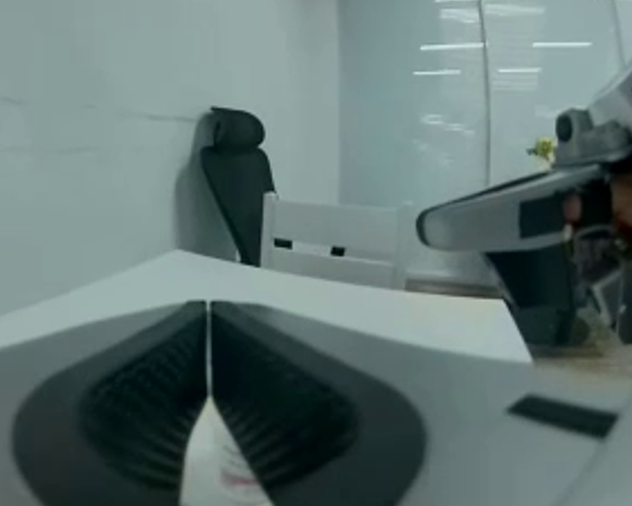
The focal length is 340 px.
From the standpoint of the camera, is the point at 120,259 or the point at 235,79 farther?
the point at 235,79

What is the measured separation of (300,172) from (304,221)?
1.764m

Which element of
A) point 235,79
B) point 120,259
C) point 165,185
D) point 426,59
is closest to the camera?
point 120,259

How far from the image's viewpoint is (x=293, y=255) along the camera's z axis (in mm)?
907

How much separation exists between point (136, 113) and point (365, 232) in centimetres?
69.9

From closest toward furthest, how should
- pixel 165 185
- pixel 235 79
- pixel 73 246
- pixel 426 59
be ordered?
pixel 73 246
pixel 165 185
pixel 235 79
pixel 426 59

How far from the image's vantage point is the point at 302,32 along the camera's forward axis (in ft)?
7.630

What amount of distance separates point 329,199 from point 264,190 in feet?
4.769

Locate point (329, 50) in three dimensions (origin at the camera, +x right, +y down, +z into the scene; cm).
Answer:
(18.6, -159.3, 244.9)

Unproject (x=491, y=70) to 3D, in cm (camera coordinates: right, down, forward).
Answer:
(138.9, -123.3, 228.8)

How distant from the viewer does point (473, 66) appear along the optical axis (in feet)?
7.563

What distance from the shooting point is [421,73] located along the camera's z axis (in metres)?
2.401

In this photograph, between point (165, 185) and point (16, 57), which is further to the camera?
point (165, 185)

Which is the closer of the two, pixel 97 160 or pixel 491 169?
pixel 97 160

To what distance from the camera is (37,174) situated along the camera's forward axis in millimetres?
543

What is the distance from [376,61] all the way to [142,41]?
84.98 inches

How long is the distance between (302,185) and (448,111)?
1.254 meters

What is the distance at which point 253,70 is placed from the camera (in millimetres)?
1527

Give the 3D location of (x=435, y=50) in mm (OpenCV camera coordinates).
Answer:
(999, -1451, 2327)

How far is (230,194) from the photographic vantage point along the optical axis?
1.157m

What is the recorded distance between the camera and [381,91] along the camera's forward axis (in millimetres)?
2503

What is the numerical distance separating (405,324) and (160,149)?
33.57 inches

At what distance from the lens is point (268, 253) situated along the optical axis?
0.919 m
